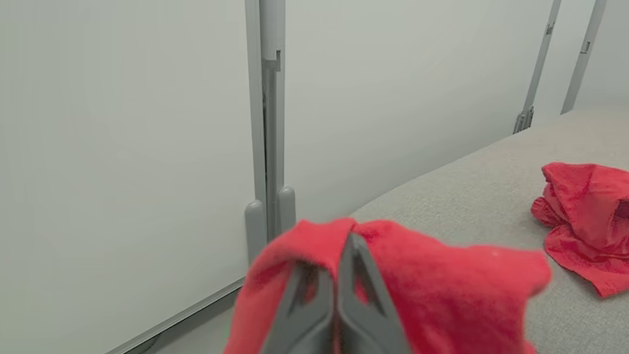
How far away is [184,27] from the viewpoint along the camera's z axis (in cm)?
63.2

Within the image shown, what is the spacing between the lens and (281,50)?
0.756 m

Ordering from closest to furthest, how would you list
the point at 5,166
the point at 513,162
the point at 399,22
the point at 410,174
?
the point at 5,166
the point at 513,162
the point at 399,22
the point at 410,174

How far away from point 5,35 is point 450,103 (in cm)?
98.2

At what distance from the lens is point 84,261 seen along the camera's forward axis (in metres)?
0.637

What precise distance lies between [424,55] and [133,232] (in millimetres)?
728

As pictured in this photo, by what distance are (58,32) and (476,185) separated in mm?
569

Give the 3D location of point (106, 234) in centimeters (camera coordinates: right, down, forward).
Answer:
(-29.9, 8.4, 64.7)

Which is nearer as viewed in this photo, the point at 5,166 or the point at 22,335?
the point at 5,166

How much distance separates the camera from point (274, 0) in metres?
0.717

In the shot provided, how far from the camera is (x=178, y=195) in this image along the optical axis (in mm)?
711

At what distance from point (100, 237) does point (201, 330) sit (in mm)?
318

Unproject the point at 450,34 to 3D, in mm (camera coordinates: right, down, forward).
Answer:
(327, -339, 1061)

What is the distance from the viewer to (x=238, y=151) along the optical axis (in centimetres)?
76.7

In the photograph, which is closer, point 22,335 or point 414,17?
point 22,335

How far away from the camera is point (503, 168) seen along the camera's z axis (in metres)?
0.689

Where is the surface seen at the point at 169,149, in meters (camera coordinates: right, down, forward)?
(-0.215, -0.039, 0.678)

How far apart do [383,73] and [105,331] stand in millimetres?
717

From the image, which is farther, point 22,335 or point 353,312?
point 22,335

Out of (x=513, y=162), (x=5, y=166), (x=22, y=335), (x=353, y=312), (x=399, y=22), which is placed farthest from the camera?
(x=399, y=22)

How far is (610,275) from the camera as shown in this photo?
425 mm

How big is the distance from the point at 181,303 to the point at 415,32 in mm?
732

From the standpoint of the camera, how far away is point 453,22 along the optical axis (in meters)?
1.051
